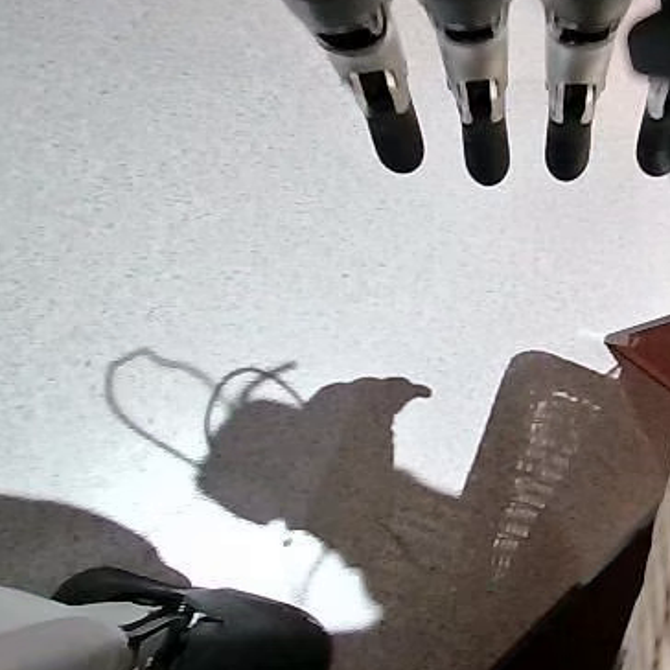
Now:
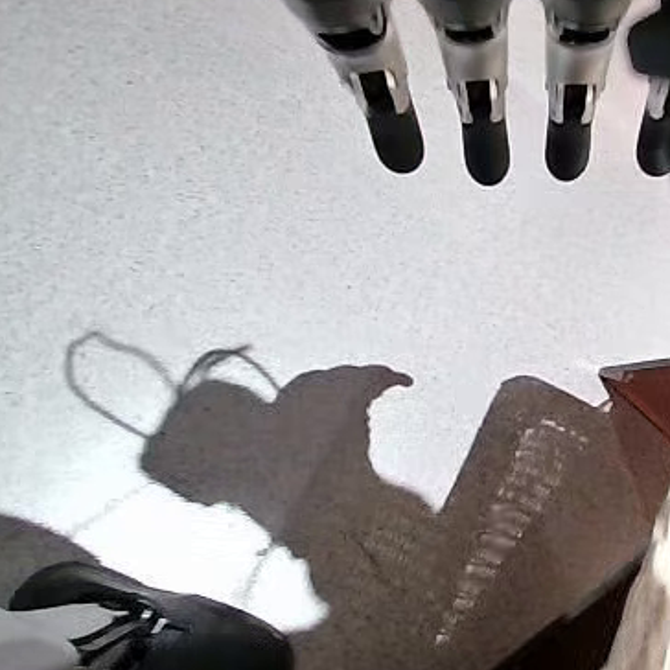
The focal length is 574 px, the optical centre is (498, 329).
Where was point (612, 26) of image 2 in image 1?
on the gripper
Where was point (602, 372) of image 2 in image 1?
[608, 339]
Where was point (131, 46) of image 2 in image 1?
[103, 56]
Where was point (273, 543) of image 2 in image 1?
[298, 532]
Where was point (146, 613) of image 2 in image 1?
[181, 608]
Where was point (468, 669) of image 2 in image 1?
[503, 638]
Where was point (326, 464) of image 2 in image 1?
[342, 451]
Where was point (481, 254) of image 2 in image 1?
[474, 232]
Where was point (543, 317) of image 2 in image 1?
[542, 288]
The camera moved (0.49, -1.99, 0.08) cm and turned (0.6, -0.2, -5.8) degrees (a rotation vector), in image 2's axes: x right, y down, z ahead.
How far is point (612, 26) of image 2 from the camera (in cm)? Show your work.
Match in image 1: it moves with the camera, so can't triangulate
Depth by eye ~ 14.0 cm
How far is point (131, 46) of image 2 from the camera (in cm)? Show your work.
Match in image 1: (103, 56)
Lens distortion: small
Without the rotation = (103, 56) rotated by (-0.6, 0.2, 5.8) degrees = (137, 26)
Parallax in y = 26 - 46 = -20 px
Pixels from centre = 26 - 329 = -303 px
Depth = (focal length * move down - pixels from centre * move ahead) / parallax = (574 * (-1.99) - (-303) * 0.08) / (-20) = (-1142.26 - (-24.24)) / (-20) = -1118.02 / (-20) = 55.9 cm
